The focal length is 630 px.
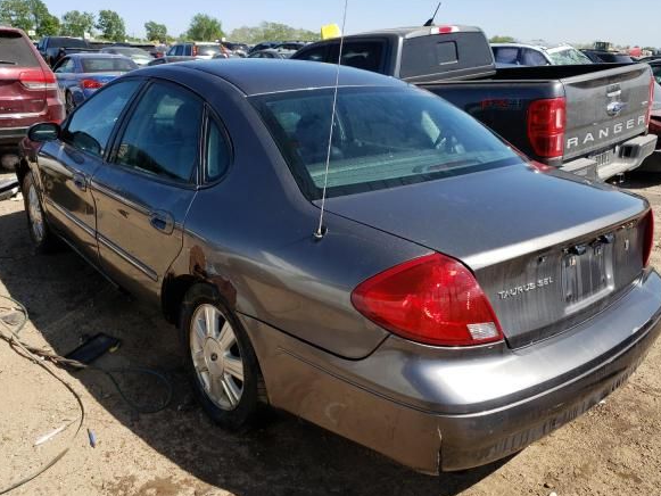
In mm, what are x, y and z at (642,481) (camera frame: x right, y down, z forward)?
(1289, 966, 2570)

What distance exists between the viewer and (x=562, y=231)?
2.25 meters

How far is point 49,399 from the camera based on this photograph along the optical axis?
3.20 m

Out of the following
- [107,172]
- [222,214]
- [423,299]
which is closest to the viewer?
[423,299]

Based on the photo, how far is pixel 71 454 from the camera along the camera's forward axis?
9.16 feet

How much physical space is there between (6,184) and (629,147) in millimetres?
6339

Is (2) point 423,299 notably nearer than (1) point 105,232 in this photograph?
Yes

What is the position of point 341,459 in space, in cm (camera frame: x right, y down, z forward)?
(5, 93, 277)

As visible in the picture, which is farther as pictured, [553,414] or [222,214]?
[222,214]

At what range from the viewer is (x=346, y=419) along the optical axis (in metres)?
2.18

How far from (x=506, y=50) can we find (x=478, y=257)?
11846 millimetres

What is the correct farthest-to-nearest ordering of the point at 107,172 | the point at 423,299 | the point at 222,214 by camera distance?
the point at 107,172
the point at 222,214
the point at 423,299

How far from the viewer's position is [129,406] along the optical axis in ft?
10.4

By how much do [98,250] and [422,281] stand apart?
2.59 meters

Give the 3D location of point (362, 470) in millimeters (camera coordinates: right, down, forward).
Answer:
(137, 957, 2694)

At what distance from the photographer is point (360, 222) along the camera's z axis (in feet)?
7.35

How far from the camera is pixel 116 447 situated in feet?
9.30

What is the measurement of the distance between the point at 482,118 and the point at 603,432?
290 centimetres

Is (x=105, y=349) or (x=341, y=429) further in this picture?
(x=105, y=349)

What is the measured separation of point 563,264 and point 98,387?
2.43 metres

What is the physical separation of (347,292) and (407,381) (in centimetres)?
35

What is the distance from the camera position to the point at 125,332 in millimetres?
3962

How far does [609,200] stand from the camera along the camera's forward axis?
8.57 feet
